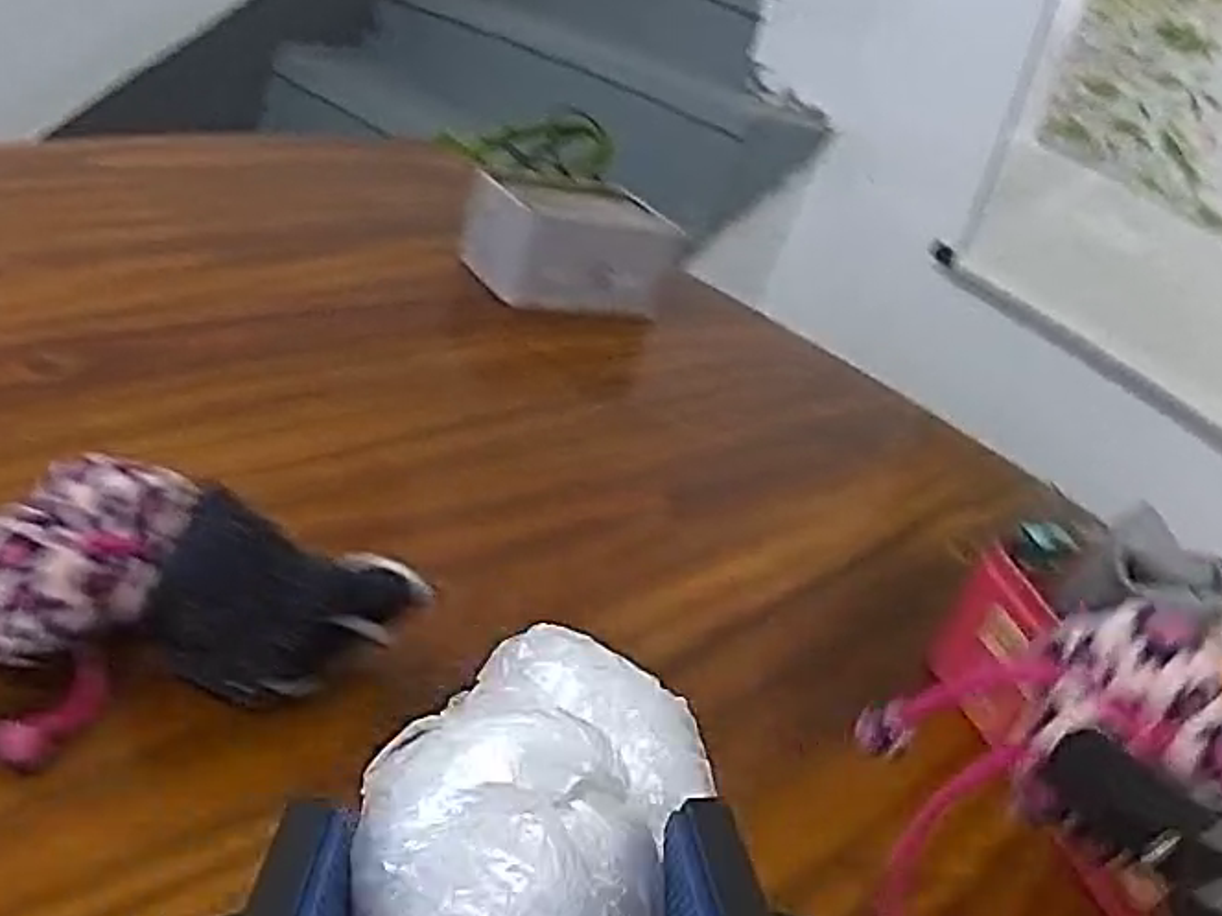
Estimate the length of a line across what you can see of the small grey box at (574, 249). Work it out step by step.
Real span ≈ 13.0 cm
Endpoints: (462, 234), (676, 263)
Apparent span = √((676 - 462)² + (263 - 234)²) = 216 px
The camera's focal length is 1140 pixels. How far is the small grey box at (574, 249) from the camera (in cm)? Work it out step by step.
Distance = focal length · real span / apparent span = 1140 · 13.0 / 216 = 68.6 cm
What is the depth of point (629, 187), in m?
1.688
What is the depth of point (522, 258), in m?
0.630
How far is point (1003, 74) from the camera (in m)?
1.381
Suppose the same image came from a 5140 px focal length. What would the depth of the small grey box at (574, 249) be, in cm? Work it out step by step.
Distance = focal length · real span / apparent span = 5140 · 13.0 / 216 = 309.4 cm
